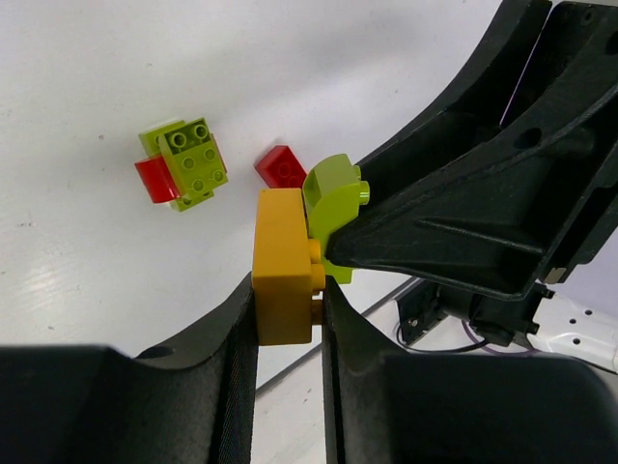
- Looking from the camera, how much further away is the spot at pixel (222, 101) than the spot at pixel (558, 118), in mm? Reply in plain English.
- Just about 202 millimetres.
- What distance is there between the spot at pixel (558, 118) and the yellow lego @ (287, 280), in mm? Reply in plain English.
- Looks like 97 millimetres.
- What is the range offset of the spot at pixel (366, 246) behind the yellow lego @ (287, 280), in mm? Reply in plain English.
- Approximately 24 millimetres.
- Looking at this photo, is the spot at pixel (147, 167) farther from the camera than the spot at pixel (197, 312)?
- No
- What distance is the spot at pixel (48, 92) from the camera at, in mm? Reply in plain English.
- I'd say 244 millimetres.
